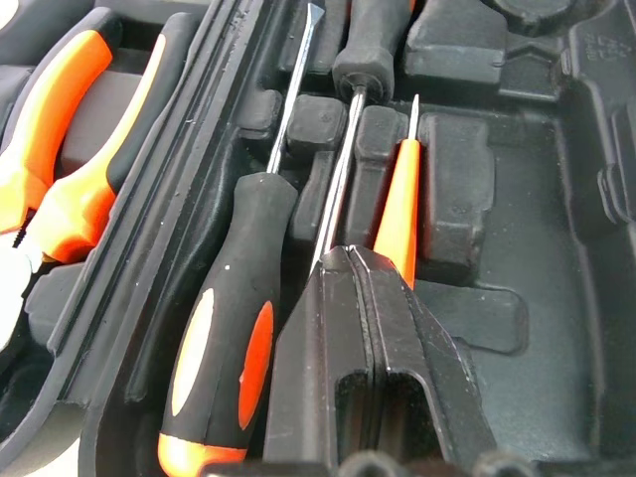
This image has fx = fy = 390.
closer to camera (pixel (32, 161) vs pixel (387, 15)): pixel (32, 161)
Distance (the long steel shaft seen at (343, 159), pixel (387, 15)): 6.3 cm
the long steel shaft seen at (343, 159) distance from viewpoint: 11.8 cm
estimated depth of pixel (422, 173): 11.5 cm
